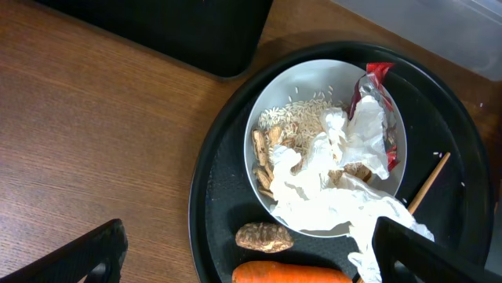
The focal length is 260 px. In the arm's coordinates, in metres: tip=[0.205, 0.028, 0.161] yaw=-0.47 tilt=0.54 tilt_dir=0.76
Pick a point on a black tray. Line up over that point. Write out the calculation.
Black tray: pixel (456, 209)
Spot straight below the gripper: (218, 184)
Gap right in the picture ≈ 0.303 m
Gap up in the picture ≈ -0.038 m
Picture right, in the arm's axes = (cos(yaw), sin(yaw)) = (cos(-0.47), sin(-0.47)) = (0.892, -0.453)
Picture up, in the arm's axes = (-sin(yaw), cos(yaw)) = (0.453, 0.892)
Move = gap right * picture right + gap up * picture up = 0.303 * (0.892, -0.453) + (-0.038) * (0.453, 0.892) = (0.253, -0.171) m
Goal = tip + move = (0.205, 0.028) + (0.253, -0.171) = (0.458, -0.143) m
Distance to move = sqrt(0.253^2 + (-0.171)^2) = 0.305 m
Lined up before moving (within 0.02 m)? 0.305 >= 0.02, so no
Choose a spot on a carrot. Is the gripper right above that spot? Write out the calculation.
Carrot: pixel (253, 271)
Spot straight below the gripper: (218, 184)
Gap right in the picture ≈ 0.036 m
Gap up in the picture ≈ -0.086 m
Picture right, in the arm's axes = (cos(yaw), sin(yaw)) = (cos(-0.47), sin(-0.47)) = (0.892, -0.453)
Picture up, in the arm's axes = (-sin(yaw), cos(yaw)) = (0.453, 0.892)
Move = gap right * picture right + gap up * picture up = 0.036 * (0.892, -0.453) + (-0.086) * (0.453, 0.892) = (-0.007, -0.093) m
Goal = tip + move = (0.205, 0.028) + (-0.007, -0.093) = (0.198, -0.065) m
Distance to move = sqrt((-0.007)^2 + (-0.093)^2) = 0.093 m
Lined up (within 0.02 m)? 0.093 >= 0.02, so no
